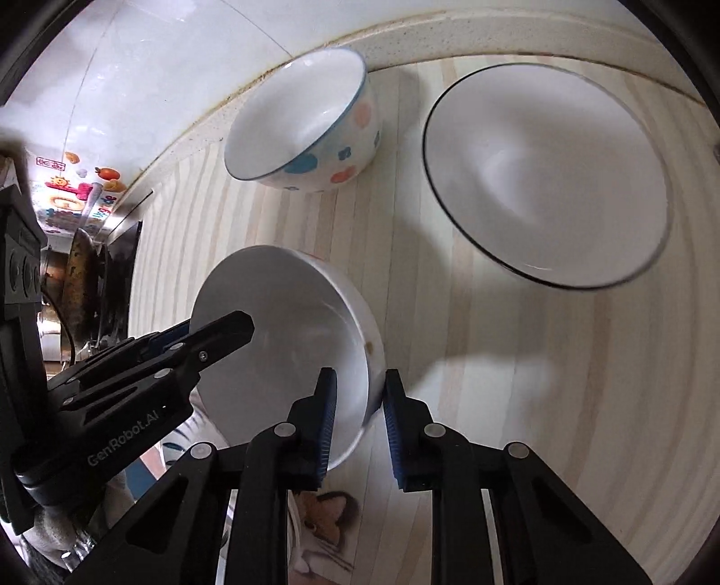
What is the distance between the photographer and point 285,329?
172mm

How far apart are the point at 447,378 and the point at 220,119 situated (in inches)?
13.51

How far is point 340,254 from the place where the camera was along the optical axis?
0.18m

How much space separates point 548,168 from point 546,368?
0.11 m

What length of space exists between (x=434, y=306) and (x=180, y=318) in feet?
0.90

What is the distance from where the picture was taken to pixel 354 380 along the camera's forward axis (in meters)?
0.15

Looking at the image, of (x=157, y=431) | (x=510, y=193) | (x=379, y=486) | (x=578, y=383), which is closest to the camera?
(x=157, y=431)

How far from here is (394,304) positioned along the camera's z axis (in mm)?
157

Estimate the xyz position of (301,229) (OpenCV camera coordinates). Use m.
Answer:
(-0.042, -0.055, 0.193)

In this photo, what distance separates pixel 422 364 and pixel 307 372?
72 mm

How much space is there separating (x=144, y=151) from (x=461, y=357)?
0.49m

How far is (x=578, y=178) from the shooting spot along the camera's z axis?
10.9 centimetres

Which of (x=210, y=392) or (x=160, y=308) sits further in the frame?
(x=160, y=308)

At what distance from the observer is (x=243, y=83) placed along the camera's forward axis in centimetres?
19.5

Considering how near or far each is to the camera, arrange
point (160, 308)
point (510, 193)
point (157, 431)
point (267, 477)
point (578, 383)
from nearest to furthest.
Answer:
point (267, 477) < point (157, 431) < point (578, 383) < point (510, 193) < point (160, 308)

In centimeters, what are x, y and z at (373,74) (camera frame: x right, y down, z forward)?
(1.3, -19.8, 17.8)

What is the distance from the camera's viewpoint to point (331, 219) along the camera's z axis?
182mm

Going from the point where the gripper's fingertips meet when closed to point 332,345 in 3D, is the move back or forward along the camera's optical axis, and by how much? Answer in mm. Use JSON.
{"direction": "forward", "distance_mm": 37}

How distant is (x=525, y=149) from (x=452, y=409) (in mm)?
157

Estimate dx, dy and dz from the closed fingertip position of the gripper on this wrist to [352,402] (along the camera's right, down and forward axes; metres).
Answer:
(-0.005, 0.018, 0.019)

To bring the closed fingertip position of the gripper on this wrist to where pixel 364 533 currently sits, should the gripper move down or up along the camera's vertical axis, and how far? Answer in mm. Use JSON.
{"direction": "down", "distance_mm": 128}

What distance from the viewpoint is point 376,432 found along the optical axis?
0.15 metres

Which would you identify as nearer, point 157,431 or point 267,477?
point 267,477

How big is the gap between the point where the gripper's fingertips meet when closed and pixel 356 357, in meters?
0.03

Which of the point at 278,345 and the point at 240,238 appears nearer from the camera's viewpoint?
the point at 278,345

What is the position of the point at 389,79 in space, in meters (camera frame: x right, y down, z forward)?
(0.026, -0.184, 0.170)

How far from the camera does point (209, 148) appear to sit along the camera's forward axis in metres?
0.29
